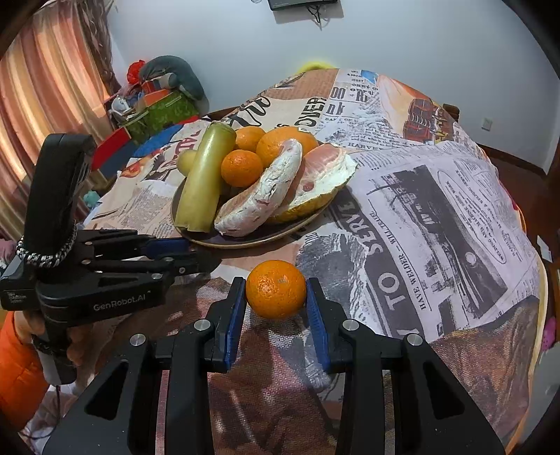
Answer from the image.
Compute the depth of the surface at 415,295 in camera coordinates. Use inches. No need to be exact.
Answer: Depth: 5 inches.
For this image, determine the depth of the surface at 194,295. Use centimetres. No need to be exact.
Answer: Around 16 centimetres.
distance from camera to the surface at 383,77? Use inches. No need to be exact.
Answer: Roughly 17 inches.
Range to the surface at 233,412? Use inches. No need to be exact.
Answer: Approximately 4 inches.
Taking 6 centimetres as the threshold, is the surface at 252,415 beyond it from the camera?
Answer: Yes.
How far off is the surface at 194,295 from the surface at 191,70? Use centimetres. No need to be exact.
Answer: They're about 174 centimetres apart.
